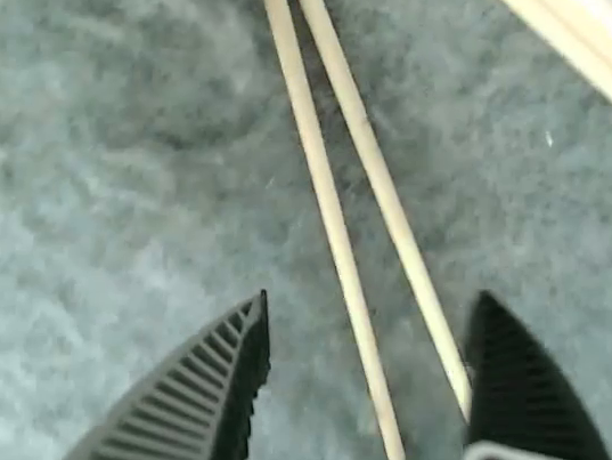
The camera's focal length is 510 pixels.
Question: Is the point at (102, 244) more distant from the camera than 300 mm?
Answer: No

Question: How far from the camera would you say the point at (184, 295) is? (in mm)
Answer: About 162 mm.

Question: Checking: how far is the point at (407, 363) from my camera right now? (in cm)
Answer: It's 16.3 cm away.

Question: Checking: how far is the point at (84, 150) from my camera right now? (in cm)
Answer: Its depth is about 15.4 cm.

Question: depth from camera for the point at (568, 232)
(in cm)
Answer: That's 14.4 cm.

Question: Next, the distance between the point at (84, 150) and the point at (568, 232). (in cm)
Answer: approx 14.1 cm

